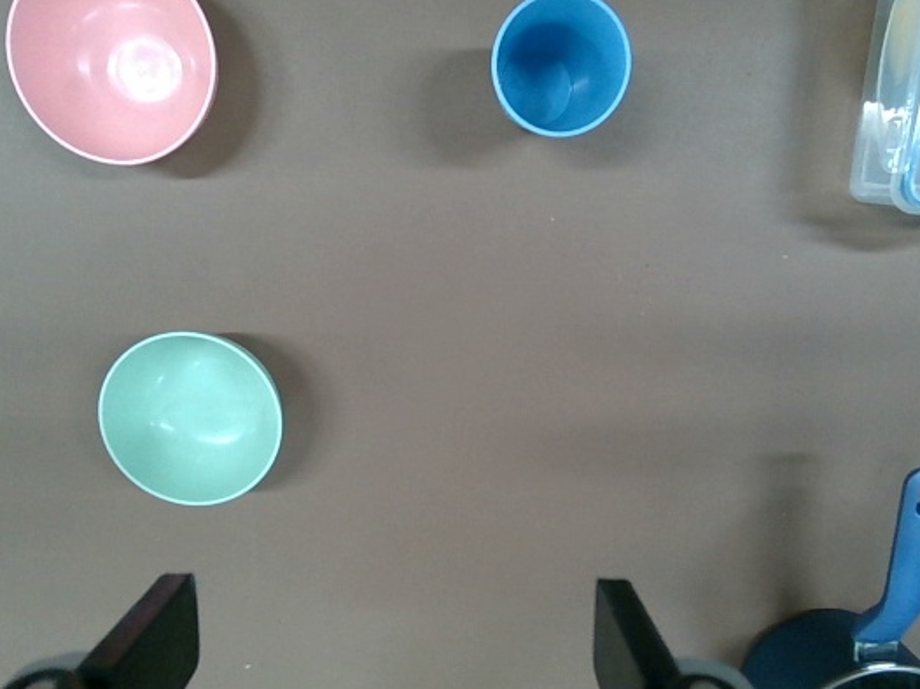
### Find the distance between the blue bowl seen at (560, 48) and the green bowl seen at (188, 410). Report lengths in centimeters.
39.5 cm

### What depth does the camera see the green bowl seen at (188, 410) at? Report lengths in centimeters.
54.5 cm, roughly.

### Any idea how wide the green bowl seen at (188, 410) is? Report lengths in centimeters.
It's about 13.3 cm across.

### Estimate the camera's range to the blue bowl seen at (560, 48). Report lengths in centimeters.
47.0 cm or so.

